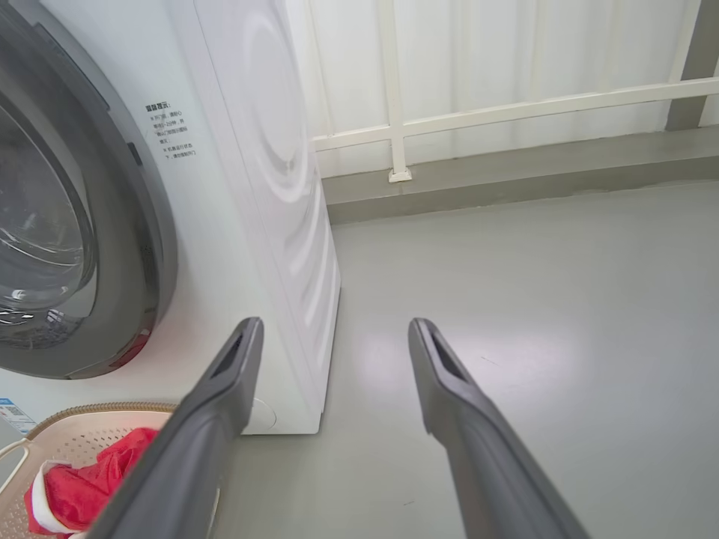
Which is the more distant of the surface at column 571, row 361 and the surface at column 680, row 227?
The surface at column 680, row 227
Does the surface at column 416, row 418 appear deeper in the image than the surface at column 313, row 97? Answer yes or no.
No
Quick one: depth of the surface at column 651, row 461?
19.8 inches
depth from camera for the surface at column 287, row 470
21.5 inches
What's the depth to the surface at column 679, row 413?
21.9 inches
